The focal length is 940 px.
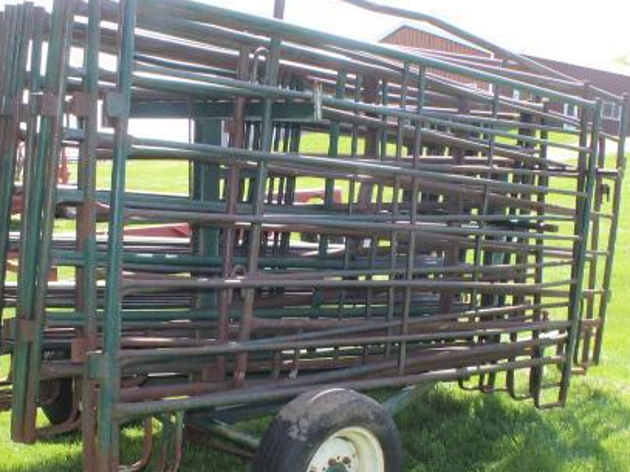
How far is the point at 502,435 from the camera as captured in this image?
5.56 metres

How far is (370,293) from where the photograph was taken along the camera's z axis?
4.93 m

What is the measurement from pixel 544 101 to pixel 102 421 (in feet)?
12.6

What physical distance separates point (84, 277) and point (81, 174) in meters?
0.48

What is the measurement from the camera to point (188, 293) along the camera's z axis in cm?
533

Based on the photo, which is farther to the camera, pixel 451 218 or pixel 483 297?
pixel 483 297

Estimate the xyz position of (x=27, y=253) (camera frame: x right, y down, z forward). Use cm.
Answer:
(-120, 7, 384)

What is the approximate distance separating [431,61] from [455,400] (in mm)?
2485

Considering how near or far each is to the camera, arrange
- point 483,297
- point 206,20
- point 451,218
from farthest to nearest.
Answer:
1. point 483,297
2. point 451,218
3. point 206,20

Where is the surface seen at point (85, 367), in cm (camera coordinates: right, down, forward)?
(-89, 51, 361)

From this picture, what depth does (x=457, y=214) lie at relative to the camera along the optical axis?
17.6 ft

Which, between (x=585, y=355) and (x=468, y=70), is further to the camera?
(x=585, y=355)

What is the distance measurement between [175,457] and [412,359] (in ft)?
4.73

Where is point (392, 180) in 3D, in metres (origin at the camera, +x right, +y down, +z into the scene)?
(0.40, -0.29, 4.92)

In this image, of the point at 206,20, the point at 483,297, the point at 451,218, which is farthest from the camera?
the point at 483,297

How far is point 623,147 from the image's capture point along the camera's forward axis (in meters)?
6.40

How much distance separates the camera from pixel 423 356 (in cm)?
488

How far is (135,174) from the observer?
88.3 feet

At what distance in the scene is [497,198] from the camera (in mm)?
5345

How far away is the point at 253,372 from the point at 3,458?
1.53 m

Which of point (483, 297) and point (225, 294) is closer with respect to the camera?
point (225, 294)

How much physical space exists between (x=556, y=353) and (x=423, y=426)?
1006 mm

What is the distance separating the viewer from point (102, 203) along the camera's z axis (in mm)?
4336
